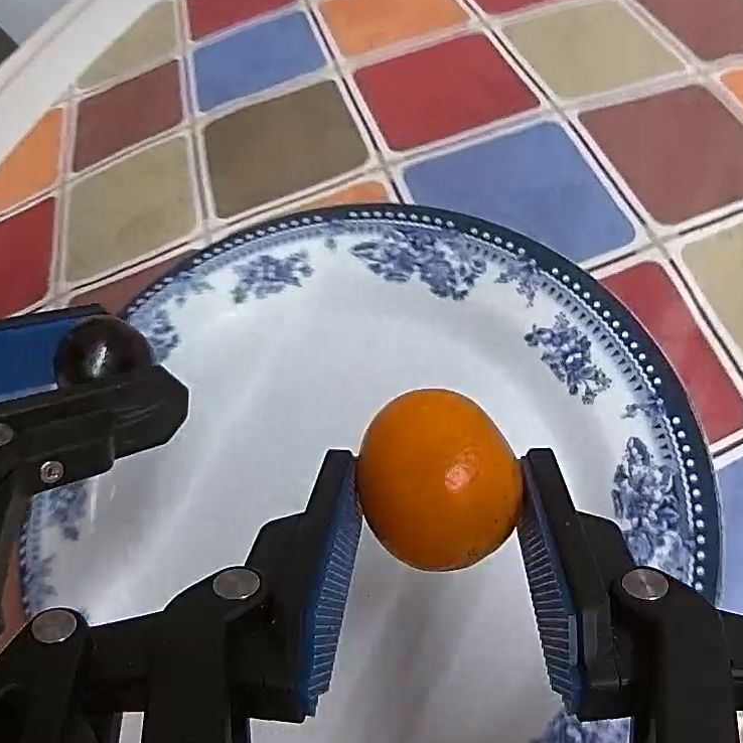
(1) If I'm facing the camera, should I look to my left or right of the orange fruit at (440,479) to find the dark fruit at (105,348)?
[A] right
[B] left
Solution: [A] right
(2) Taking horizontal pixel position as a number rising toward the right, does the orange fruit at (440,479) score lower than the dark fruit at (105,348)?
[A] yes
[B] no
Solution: [B] no
